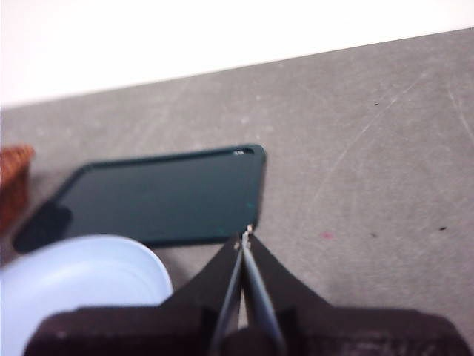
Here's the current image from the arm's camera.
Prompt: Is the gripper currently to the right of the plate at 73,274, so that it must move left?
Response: Yes.

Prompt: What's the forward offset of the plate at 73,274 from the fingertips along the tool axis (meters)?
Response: ~0.149 meters.

